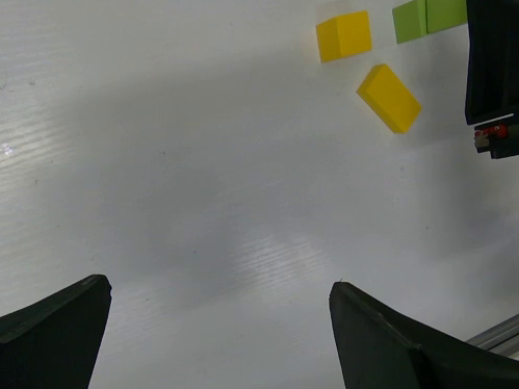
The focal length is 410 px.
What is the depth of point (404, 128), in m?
0.316
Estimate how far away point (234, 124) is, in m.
0.277
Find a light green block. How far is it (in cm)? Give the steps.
Pixel: (445, 3)
Edges: (426, 10), (466, 10)
Size in pixels = 466 − 426 = 40 px
Real size ≈ 2.7 cm
Depth = focal length × real size ÷ size in pixels = 410 × 2.7 ÷ 40 = 27.7 cm
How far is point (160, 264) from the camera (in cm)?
28.1
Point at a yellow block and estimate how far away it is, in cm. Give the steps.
Pixel: (383, 89)
Edges: (375, 112), (404, 86)
Size in pixels = √((404 − 375)² + (112 − 86)²) = 39 px
Real size ≈ 2.9 cm
Depth = focal length × real size ÷ size in pixels = 410 × 2.9 ÷ 39 = 30.5 cm
